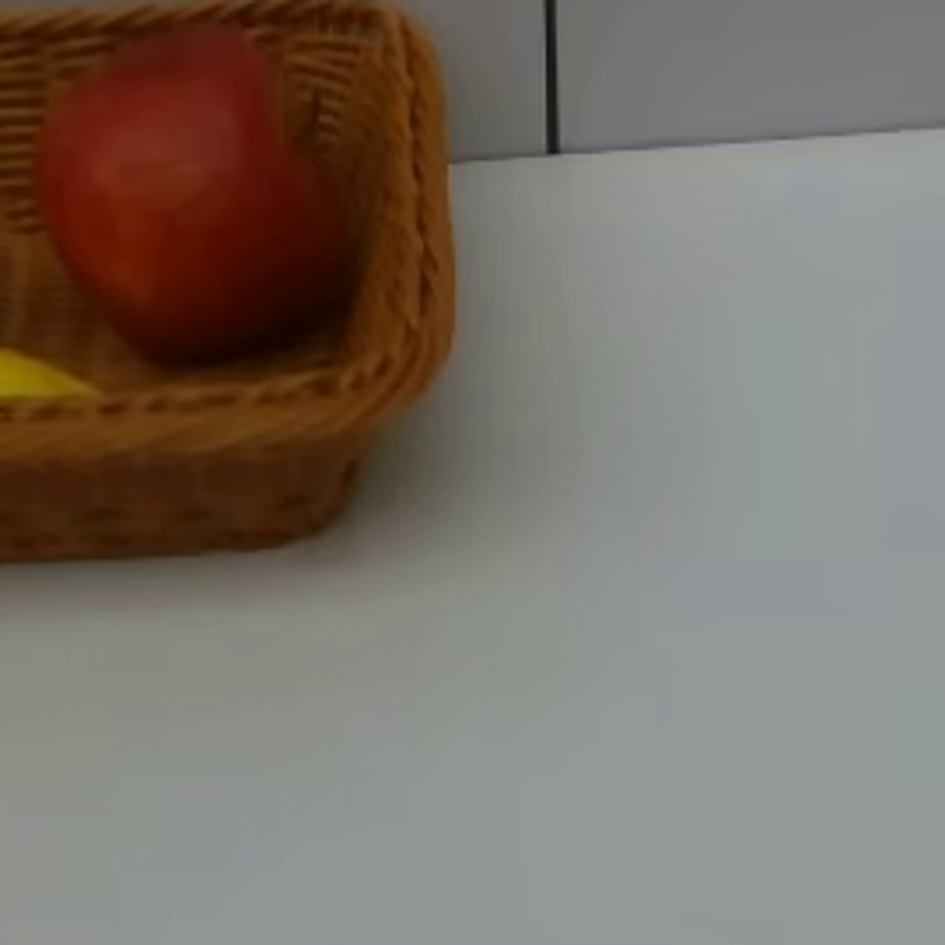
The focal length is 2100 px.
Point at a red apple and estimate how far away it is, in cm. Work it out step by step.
Location: (183, 201)
Endpoints: (118, 54), (252, 340)
Apparent size = √((252 - 118)² + (340 - 54)²) = 316 px
True size ≈ 7.9 cm
Depth = focal length · true size / apparent size = 2100 · 7.9 / 316 = 52.5 cm
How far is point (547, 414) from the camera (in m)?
0.58
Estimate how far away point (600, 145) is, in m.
0.67
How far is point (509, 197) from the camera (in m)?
0.65
